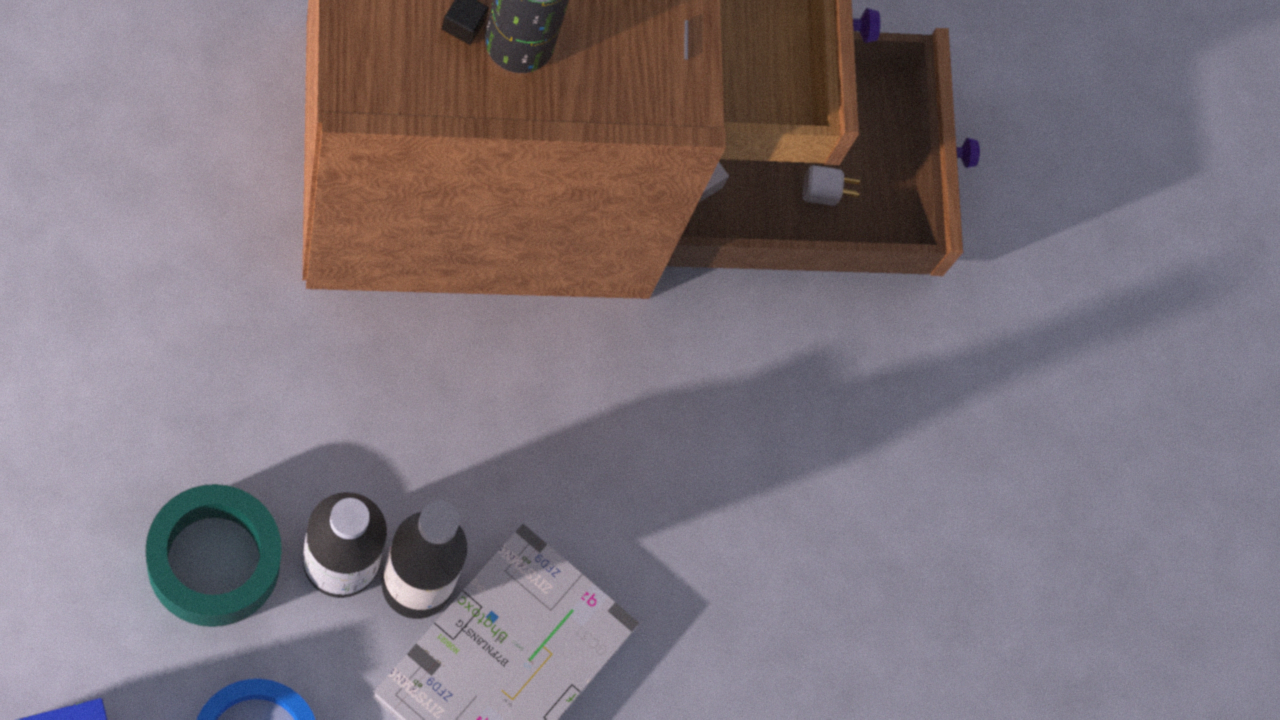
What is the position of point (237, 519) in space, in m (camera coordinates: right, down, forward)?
(-0.336, 0.133, 2.101)

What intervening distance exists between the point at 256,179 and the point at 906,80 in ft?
1.97

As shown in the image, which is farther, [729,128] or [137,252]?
[137,252]

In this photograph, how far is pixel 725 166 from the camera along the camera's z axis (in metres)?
2.26

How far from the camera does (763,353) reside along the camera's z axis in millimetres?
2237

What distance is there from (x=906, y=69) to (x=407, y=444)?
58.4 cm

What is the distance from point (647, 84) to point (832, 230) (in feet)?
1.33

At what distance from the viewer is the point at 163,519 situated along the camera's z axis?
2059 millimetres

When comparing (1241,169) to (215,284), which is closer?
(215,284)

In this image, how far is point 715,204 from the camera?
7.387 ft

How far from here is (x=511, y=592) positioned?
2110 mm

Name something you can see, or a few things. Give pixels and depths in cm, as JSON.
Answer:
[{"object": "plug", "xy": [826, 185], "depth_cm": 224.2}, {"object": "bottle", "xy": [424, 561], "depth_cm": 196.1}]

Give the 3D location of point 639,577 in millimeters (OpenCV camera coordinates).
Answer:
(0, 187, 2158)

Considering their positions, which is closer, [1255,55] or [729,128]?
[729,128]

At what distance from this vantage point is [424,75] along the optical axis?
1876 mm

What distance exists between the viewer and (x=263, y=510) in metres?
2.07

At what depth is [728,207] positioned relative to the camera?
225.3 cm

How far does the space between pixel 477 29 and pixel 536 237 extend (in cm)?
24.8
